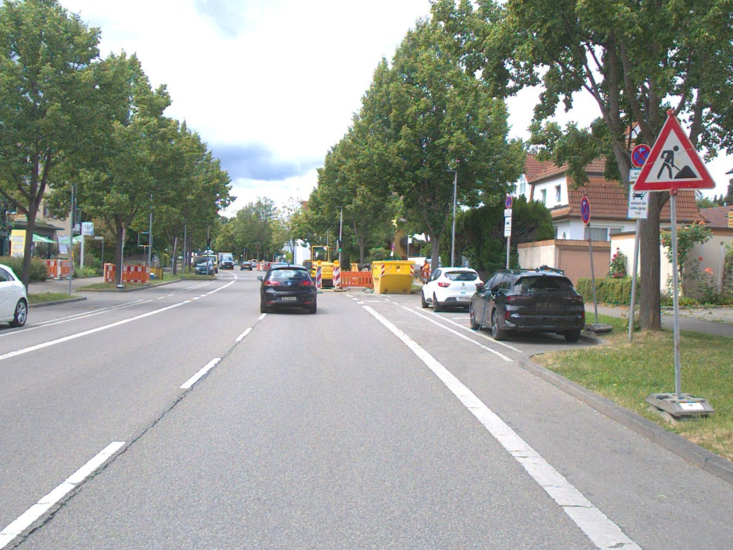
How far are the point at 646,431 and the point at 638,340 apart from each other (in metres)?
8.12

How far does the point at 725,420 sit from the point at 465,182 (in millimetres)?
36990

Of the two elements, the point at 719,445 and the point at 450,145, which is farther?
the point at 450,145

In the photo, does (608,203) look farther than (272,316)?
Yes

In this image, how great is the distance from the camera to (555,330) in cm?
1660

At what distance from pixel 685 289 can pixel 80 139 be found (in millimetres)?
20758

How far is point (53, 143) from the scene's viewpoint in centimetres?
2579

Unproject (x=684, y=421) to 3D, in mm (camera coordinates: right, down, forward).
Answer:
(3012, 1319, 7622)

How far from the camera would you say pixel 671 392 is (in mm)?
8594

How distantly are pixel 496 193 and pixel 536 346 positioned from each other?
27596 mm

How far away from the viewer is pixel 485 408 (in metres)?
8.68

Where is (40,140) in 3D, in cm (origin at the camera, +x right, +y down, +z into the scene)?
(-1087, -427, 2614)

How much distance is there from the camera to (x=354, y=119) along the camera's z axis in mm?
43829

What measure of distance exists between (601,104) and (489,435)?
35.8 feet

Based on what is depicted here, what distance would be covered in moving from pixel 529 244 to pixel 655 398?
33.7 m

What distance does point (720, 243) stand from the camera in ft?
84.2

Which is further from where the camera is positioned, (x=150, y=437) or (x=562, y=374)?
(x=562, y=374)

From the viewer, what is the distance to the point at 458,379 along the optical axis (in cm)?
1094

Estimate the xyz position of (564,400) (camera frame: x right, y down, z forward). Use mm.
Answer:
(2314, 1393, 9354)

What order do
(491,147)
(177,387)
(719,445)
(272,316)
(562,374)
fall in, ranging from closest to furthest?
(719,445) → (177,387) → (562,374) → (272,316) → (491,147)

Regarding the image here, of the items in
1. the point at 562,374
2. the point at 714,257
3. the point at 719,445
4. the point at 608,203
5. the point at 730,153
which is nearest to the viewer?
the point at 719,445

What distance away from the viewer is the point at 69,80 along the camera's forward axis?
84.4 ft

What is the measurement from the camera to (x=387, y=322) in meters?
21.2
